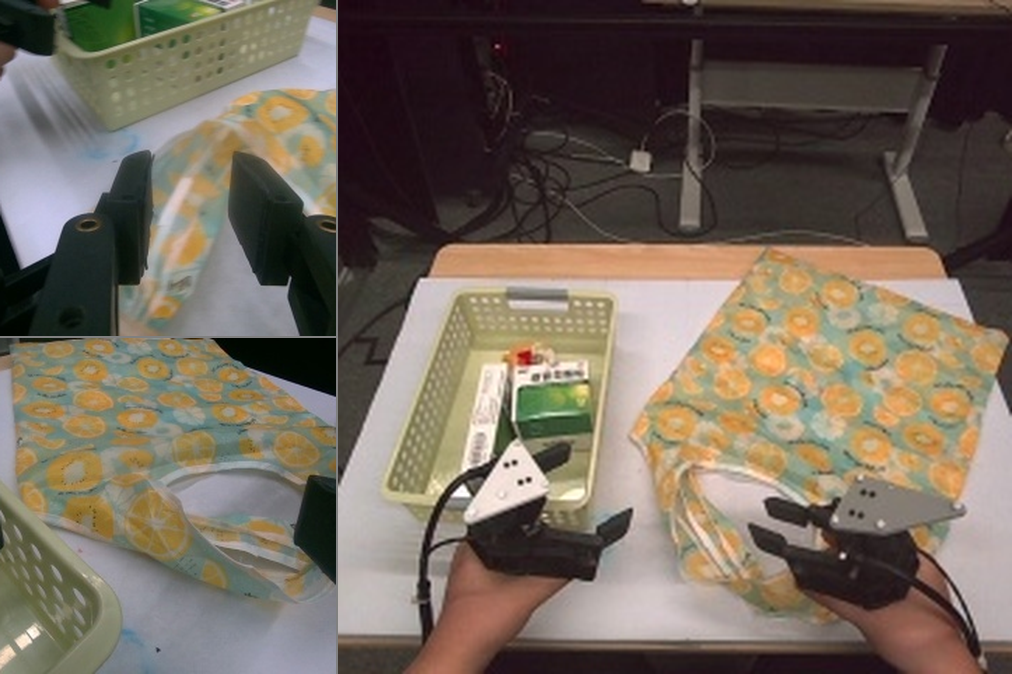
<question>Which has the larger distance to the camera, point <167, 445> or the basket seen at <46, 569>?</question>
<answer>Point <167, 445>.</answer>
<question>Which has the larger distance to the camera, point <201, 618> or point <167, 352>?</question>
<answer>Point <167, 352>.</answer>
<question>Which has the larger distance to the camera, point <134, 603> or point <75, 490>?</question>
<answer>Point <75, 490>.</answer>
<question>Which has the larger distance to the camera, point <17, 414> or point <272, 600>?</question>
<answer>Point <17, 414>.</answer>
